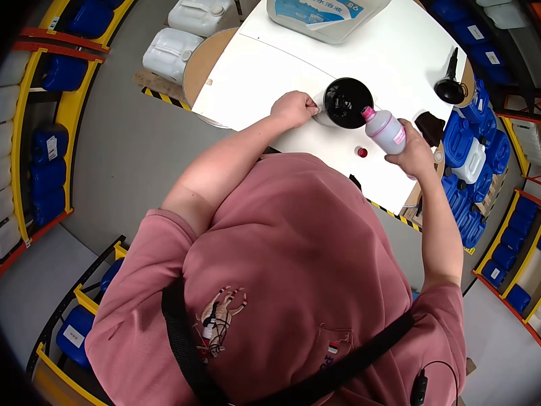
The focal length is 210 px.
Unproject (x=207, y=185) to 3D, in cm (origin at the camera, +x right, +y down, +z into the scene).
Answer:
(-9.0, -2.5, 29.0)

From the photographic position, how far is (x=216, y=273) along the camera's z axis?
0.536 ft

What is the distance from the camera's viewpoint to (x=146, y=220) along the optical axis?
0.224m

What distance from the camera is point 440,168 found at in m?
0.698

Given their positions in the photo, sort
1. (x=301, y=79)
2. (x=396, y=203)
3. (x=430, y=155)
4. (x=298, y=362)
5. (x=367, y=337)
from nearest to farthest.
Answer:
(x=298, y=362) → (x=367, y=337) → (x=430, y=155) → (x=301, y=79) → (x=396, y=203)

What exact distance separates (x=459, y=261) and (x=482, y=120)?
1.260 meters

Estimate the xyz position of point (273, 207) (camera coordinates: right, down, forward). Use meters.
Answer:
(0.004, 0.006, 0.258)

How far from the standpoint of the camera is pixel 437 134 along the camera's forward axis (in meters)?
0.619

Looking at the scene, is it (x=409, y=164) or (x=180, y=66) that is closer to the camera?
(x=409, y=164)

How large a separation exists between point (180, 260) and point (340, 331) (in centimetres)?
16.6

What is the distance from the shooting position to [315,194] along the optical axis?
0.853 ft

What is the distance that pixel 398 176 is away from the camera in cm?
70.8

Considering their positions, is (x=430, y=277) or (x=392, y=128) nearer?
(x=430, y=277)

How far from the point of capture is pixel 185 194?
26.8 centimetres

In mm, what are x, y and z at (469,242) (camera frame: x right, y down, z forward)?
(1633, 352, 1107)

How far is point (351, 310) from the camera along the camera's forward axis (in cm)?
16.3

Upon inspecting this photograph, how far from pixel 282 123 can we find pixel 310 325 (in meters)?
0.349

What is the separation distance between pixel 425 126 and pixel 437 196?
47.7 cm

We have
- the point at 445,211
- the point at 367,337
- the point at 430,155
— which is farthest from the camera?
the point at 430,155

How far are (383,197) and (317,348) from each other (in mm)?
741

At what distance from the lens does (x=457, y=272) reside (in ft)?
0.854

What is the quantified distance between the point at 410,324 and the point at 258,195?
25.7 cm

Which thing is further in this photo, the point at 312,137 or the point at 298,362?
the point at 312,137
